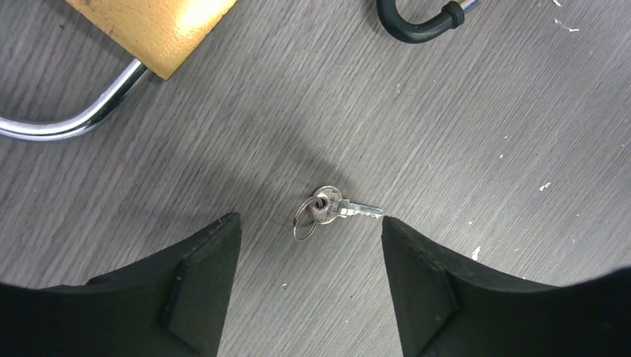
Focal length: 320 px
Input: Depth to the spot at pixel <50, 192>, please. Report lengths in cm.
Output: 12.4
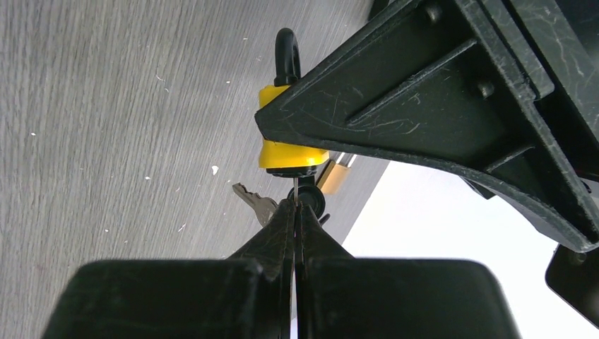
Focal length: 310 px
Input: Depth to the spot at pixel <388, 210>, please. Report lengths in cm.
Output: 73.8
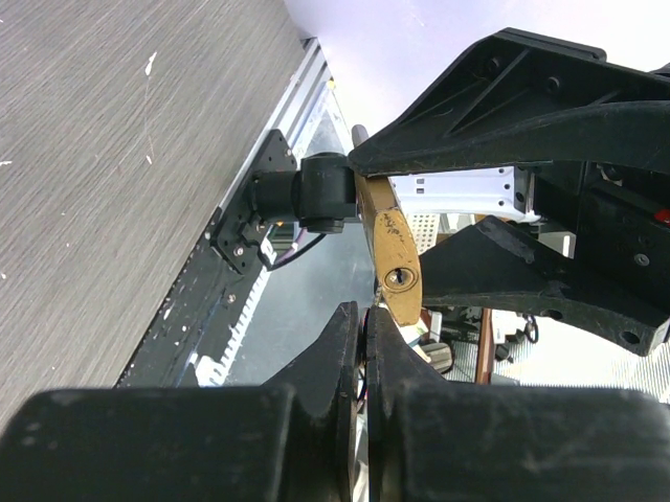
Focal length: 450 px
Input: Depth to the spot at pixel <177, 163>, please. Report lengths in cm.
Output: 46.4
